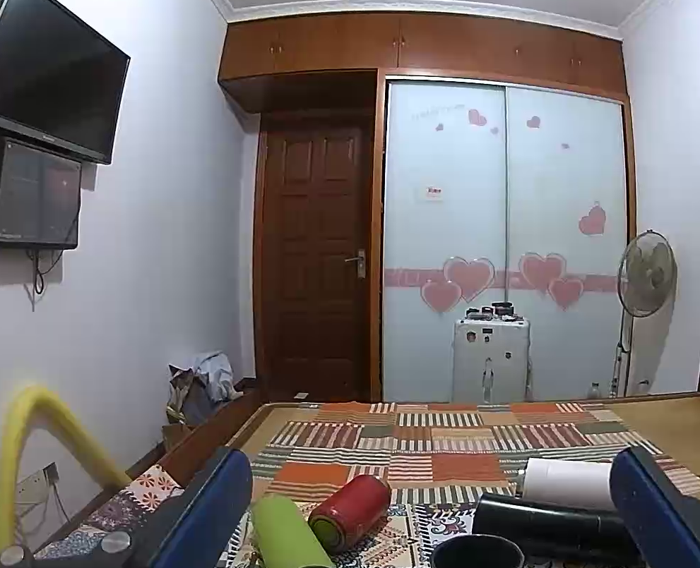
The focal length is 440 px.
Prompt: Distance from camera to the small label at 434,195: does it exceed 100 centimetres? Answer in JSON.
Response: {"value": true}

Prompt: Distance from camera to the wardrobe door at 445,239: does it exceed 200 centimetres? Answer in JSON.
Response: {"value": true}

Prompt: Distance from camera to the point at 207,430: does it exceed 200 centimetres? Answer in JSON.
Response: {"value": false}

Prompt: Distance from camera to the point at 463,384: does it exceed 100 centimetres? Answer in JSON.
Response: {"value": true}

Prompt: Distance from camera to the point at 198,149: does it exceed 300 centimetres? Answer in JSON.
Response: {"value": false}

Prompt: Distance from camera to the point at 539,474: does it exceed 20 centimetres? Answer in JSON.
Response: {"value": true}

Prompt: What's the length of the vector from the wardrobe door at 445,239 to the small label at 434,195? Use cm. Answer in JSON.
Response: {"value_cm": 26}

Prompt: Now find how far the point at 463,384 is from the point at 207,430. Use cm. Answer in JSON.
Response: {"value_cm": 133}

